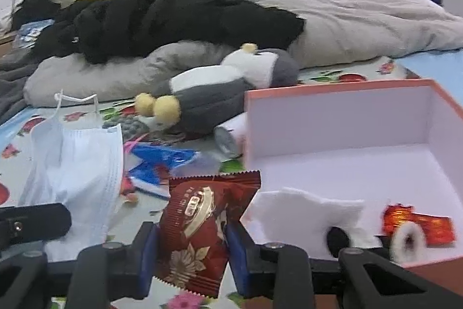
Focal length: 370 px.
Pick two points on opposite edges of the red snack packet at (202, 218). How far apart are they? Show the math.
Actual span ≈ 5.2 cm
Endpoints: (180, 287), (218, 174)
Span in pixels = √((218 − 180)² + (287 − 174)²) = 119 px
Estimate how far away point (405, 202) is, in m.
0.430
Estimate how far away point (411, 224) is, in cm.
35.4
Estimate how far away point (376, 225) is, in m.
0.413
